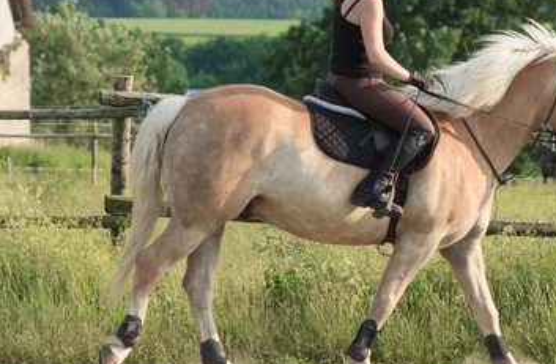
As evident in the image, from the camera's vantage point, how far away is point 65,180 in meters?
15.8

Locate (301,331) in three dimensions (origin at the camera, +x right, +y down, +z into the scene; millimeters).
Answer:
(152, 954, 8283)

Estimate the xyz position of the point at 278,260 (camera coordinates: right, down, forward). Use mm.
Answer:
(1, 540, 8895)

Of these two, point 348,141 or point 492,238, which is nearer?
point 348,141

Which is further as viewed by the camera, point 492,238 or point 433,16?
point 433,16

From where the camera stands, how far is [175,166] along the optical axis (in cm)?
728

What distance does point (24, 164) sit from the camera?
103 ft

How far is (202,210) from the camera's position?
23.8 feet

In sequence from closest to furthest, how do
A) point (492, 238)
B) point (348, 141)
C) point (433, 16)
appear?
point (348, 141), point (492, 238), point (433, 16)

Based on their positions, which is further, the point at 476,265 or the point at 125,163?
the point at 125,163

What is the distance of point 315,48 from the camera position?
4056 centimetres

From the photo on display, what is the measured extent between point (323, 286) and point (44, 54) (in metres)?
53.2

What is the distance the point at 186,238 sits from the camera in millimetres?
7325

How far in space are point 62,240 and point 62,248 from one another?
180mm

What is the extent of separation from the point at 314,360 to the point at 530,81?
7.26 feet

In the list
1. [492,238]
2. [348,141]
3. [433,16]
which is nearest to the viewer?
[348,141]

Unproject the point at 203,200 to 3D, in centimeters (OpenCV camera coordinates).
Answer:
(-41, 10, 724)

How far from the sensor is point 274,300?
28.0 ft

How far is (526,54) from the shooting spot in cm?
770

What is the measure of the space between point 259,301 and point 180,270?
777 mm

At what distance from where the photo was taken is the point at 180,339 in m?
8.20

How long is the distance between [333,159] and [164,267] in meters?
1.14

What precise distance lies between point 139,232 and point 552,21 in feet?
122
